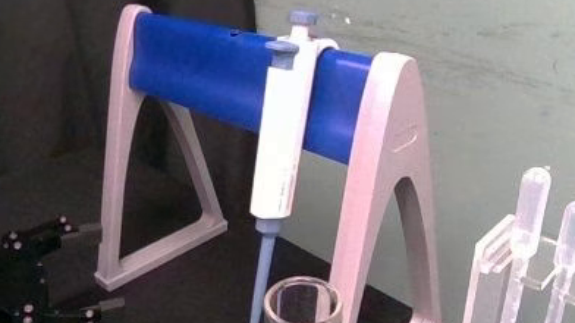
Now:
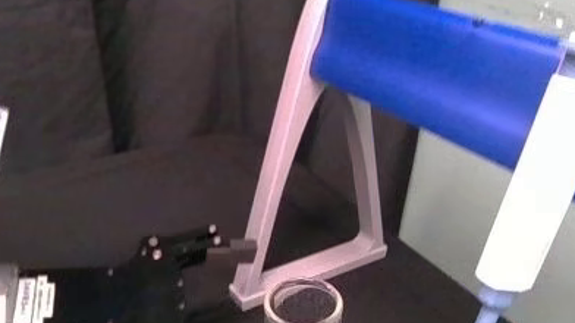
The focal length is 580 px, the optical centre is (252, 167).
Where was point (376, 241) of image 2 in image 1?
[216, 218]
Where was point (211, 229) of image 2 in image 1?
[62, 220]
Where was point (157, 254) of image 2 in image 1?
[18, 245]
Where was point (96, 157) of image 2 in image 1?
out of view
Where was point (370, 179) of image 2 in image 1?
[200, 167]
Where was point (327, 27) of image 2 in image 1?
[136, 47]
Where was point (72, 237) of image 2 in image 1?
out of view
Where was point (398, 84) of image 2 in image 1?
[191, 85]
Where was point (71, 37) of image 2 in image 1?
out of view
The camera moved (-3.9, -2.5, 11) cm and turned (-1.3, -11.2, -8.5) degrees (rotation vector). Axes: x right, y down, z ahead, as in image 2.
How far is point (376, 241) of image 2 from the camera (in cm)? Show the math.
In image 1: (216, 218)
Lens distortion: small
Without the rotation = (216, 218) rotated by (1.3, 11.2, 8.5) degrees = (323, 208)
Parallax in x = 323 − 376 = -53 px
Pixels from centre = 323 − 252 = 71 px
Depth = (focal length × move right − pixels from centre × move ahead) / parallax = (580 × (-3.9) − 71 × 11) / (-53) = (-2262 − 781) / (-53) = -3043 / (-53) = 57.4 cm
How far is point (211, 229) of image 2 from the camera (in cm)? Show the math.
In image 1: (62, 220)
Lens distortion: small
Without the rotation = (62, 220) rotated by (1.3, 11.2, 8.5) degrees = (177, 186)
Parallax in y = 186 − 229 = -43 px
Pixels from centre = 186 − 167 = 19 px
Depth = (focal length × move down − pixels from centre × move ahead) / parallax = (580 × (-2.5) − 19 × 11) / (-43) = (-1450 − 209) / (-43) = -1659 / (-43) = 38.6 cm
